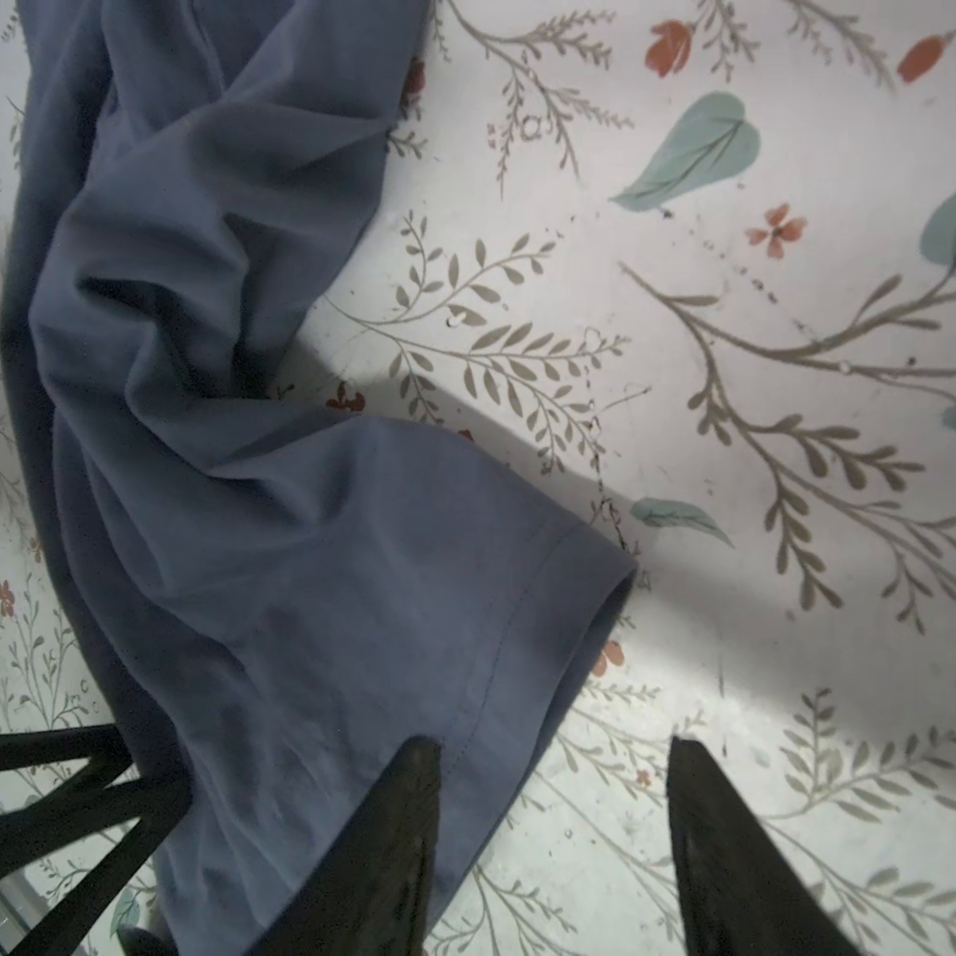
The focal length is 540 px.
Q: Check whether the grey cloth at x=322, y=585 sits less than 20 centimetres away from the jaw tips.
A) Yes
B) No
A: A
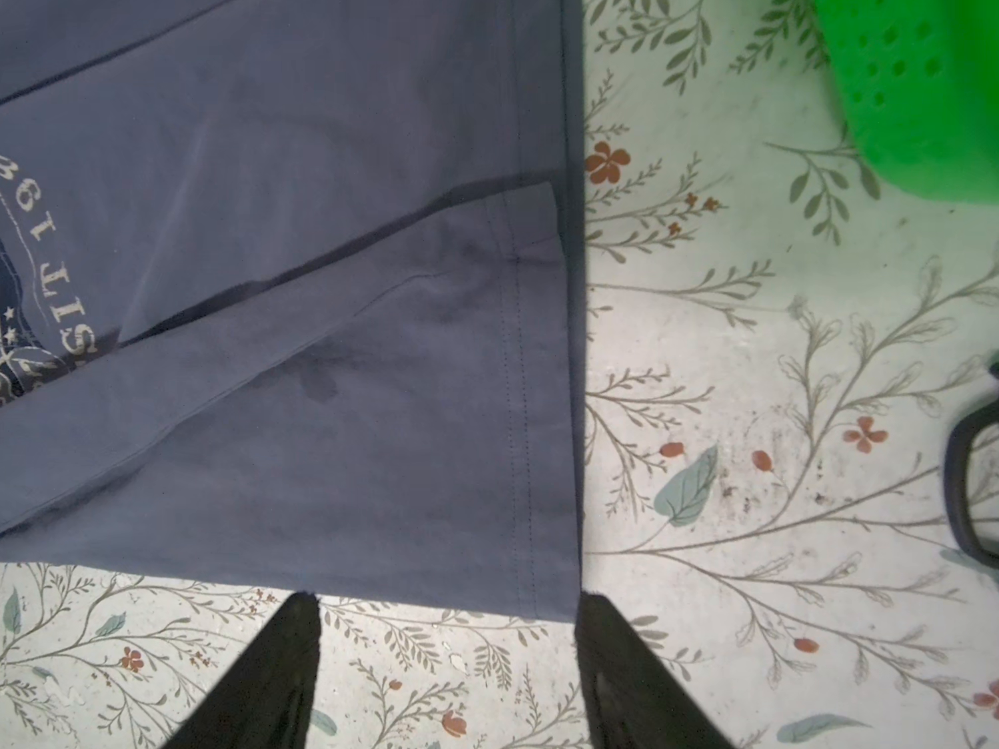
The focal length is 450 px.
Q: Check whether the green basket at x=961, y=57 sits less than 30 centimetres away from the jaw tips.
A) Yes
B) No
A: A
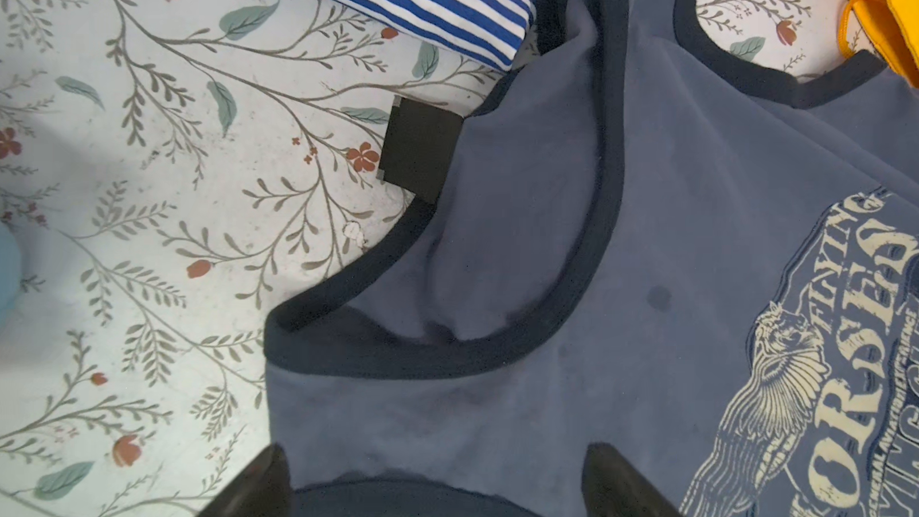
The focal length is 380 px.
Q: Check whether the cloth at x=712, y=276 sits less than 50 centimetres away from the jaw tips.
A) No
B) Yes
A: B
